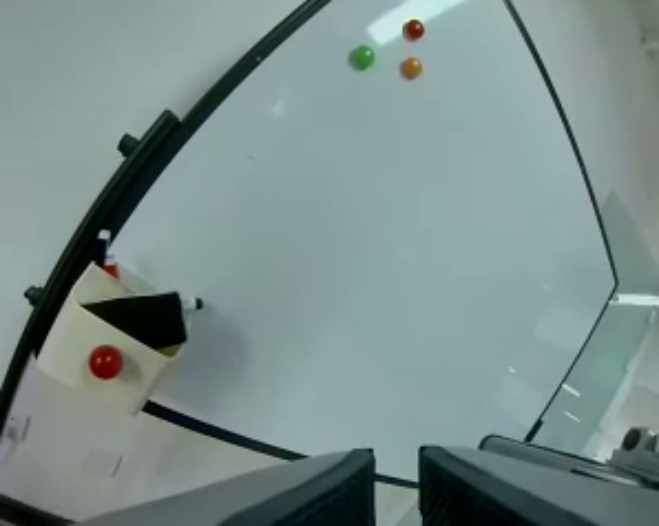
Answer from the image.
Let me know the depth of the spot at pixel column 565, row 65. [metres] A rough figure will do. 1.08 metres
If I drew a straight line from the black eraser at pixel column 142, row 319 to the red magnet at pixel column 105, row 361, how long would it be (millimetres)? 52 millimetres
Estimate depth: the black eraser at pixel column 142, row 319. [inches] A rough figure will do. 12 inches
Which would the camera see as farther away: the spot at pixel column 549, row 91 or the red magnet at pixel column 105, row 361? the spot at pixel column 549, row 91
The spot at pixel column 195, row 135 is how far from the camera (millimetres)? 369 millimetres
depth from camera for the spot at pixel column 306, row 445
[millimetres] 517 millimetres
